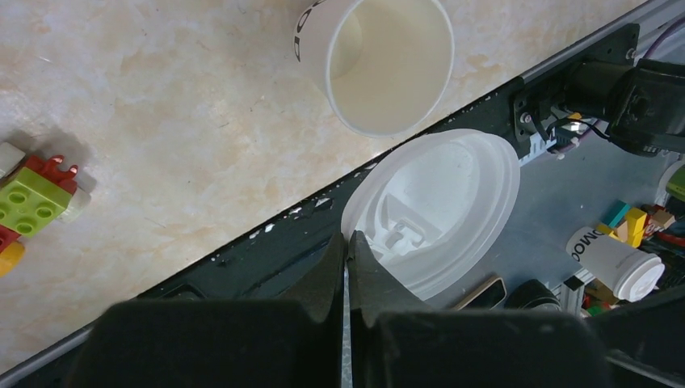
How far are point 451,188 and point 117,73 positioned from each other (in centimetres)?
24.2

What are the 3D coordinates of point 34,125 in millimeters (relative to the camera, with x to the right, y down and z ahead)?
(-218, -47, 239)

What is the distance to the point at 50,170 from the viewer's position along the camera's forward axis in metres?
0.237

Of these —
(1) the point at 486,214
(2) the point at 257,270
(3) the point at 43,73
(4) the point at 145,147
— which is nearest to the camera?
(1) the point at 486,214

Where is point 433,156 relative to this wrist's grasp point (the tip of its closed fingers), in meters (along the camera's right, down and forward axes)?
(0.035, -0.035, -0.006)

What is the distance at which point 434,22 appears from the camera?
0.214 metres

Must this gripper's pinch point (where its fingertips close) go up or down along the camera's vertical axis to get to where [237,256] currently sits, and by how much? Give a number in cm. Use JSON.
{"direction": "down", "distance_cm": 4.6}

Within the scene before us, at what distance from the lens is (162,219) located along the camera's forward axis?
31.1 cm

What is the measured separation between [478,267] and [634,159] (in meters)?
0.342

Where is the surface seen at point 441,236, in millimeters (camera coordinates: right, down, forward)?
(47, 21, 175)

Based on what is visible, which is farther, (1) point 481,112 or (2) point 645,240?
(2) point 645,240

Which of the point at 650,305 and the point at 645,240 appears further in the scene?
the point at 645,240

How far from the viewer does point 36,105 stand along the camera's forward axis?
235 millimetres

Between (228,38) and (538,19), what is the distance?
32.5cm

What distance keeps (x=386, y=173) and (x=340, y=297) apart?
68 millimetres

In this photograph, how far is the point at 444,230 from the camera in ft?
0.571

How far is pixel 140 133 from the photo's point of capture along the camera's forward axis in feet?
0.884

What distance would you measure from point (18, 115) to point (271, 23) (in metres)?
0.184

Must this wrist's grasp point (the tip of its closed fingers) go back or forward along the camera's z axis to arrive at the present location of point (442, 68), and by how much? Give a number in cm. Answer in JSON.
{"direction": "forward", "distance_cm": 7.5}

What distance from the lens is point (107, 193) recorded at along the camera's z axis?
281mm

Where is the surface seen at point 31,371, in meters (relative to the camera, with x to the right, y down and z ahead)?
(-0.299, 0.168, 0.328)

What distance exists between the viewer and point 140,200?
0.967 feet

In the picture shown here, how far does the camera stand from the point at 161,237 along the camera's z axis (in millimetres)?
319

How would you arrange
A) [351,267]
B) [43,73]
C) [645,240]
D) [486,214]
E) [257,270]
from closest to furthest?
[351,267] → [486,214] → [43,73] → [257,270] → [645,240]

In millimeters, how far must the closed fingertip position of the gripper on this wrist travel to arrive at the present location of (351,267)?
46

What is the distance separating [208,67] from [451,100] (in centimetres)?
24.8

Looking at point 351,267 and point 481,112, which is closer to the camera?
point 351,267
